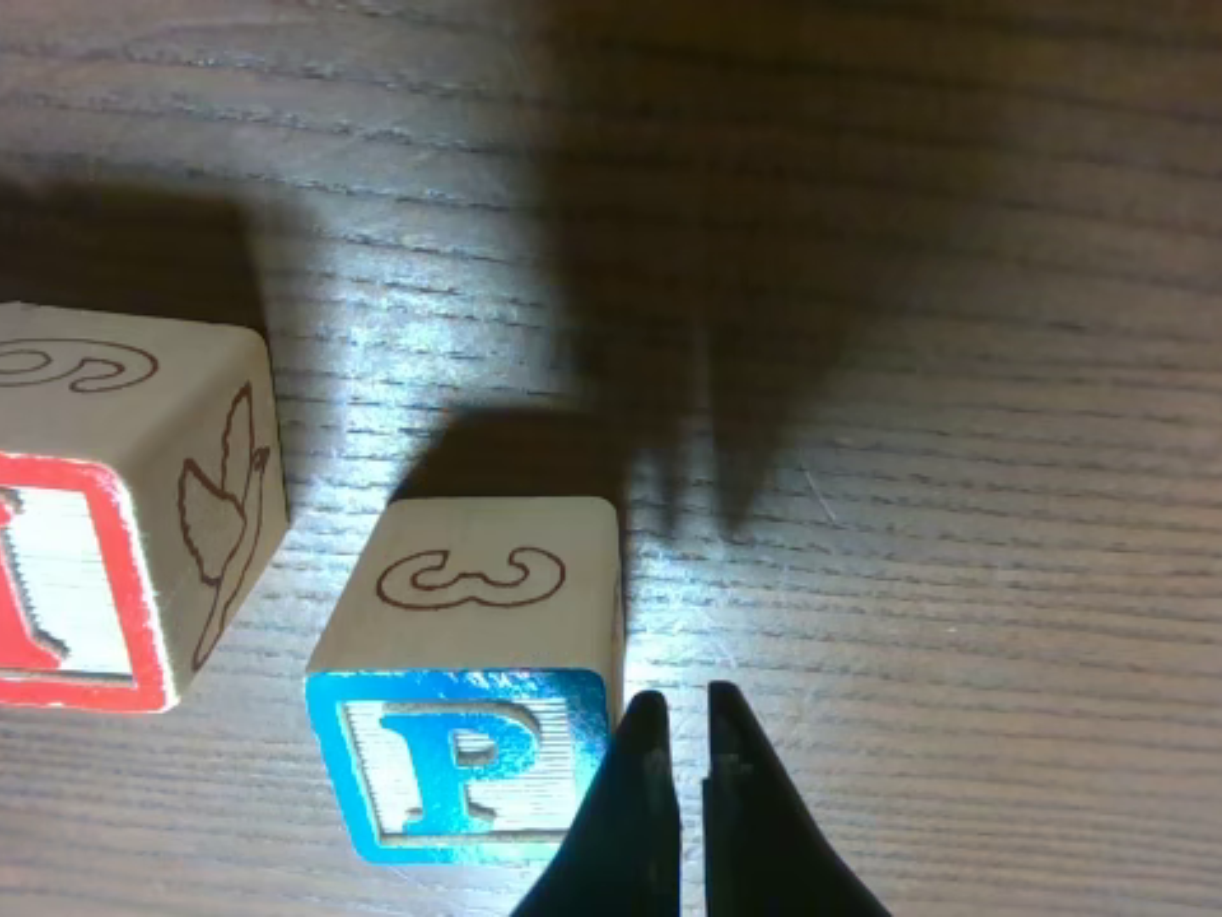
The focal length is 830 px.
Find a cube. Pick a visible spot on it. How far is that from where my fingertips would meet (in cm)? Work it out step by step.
Where the fingertips would meet: at (662, 758), depth ≈ 9.5 cm
Cube: at (464, 663), depth ≈ 8.2 cm
Forward = object depth - fingertip depth = 8.2 - 9.5 = -1.3 cm
Right of the fingertips ≈ -2.0 cm
Down from the fingertips ≈ -1.4 cm
Total distance = √(forward² + right² + down²) = √((-1.3)² + (-2.0)² + (-1.4)²) = 2.8 cm
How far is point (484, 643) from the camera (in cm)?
8.5
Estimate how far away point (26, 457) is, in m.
0.07
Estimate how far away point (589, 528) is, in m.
0.10
